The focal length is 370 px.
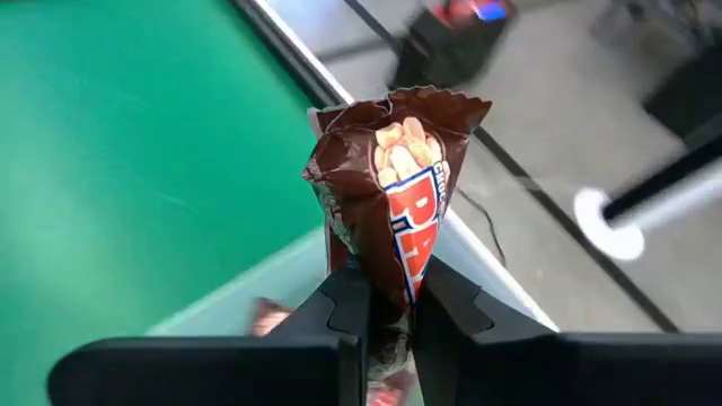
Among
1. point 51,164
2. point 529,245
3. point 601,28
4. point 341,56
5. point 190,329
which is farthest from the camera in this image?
point 601,28

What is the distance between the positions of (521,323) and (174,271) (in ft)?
0.778

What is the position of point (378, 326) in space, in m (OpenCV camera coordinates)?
(0.004, 0.029, 0.086)

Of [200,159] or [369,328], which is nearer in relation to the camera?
[369,328]

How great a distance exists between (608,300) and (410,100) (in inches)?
62.27

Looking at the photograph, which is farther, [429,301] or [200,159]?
[200,159]

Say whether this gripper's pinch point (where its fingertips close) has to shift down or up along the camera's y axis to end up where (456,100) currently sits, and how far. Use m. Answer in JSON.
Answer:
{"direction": "up", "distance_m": 0.043}

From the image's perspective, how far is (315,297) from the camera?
0.236ft

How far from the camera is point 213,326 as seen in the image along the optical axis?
19.5 centimetres

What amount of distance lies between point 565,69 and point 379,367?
2.411 meters

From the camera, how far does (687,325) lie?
1364 millimetres

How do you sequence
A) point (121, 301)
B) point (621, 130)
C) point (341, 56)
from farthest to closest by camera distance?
point (621, 130)
point (341, 56)
point (121, 301)

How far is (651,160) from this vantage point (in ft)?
5.881

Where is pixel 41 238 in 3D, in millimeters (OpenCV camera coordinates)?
(-207, 24, 236)

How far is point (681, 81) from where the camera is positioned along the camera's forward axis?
1.986 metres

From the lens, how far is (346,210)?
7.7 centimetres

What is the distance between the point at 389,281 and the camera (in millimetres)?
80

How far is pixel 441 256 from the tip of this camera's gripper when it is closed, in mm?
145

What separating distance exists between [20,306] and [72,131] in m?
0.134

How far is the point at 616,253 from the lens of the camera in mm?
1462

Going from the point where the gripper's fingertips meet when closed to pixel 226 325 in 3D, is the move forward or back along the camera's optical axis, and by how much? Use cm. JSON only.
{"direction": "forward", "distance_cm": 9.3}

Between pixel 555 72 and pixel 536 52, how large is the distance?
6.68 inches

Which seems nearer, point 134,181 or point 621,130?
point 134,181

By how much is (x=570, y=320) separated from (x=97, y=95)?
56.24 inches

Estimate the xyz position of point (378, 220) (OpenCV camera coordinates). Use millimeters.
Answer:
(4, 4, 74)

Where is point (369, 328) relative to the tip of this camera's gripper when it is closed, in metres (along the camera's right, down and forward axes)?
(-0.009, 0.008, -0.033)

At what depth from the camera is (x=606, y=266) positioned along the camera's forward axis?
4.635 feet
